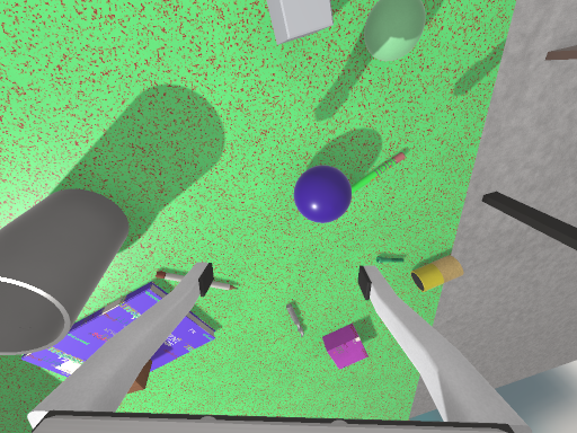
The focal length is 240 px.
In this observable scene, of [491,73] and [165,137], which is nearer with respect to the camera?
[165,137]

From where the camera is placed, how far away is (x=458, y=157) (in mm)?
285

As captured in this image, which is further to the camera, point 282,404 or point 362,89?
point 282,404

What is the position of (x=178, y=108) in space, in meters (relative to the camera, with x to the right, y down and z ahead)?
(-0.092, -0.090, 0.201)

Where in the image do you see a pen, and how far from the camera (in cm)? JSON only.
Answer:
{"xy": [378, 171], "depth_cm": 26.4}

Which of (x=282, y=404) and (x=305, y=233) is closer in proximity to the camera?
(x=305, y=233)

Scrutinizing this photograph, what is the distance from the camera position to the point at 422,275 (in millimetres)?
353

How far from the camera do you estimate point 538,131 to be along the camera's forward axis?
1.360m

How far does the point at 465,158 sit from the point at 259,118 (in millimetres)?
248

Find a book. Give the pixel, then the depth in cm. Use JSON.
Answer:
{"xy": [113, 321], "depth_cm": 28.9}

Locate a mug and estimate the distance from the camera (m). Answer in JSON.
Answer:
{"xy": [54, 266], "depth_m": 0.153}

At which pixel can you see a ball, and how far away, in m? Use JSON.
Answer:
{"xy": [322, 194], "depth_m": 0.211}

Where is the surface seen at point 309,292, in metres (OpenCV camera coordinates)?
(0.030, 0.111, 0.353)

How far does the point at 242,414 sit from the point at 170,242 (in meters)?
0.455

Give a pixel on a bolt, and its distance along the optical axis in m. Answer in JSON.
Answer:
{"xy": [389, 259], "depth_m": 0.342}

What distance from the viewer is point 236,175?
241 mm

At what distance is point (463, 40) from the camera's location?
0.721ft

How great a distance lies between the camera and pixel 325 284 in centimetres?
35.1

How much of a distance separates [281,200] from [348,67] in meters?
0.139

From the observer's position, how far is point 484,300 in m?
2.206

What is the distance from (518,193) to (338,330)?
1876mm

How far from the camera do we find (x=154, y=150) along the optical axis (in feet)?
0.702
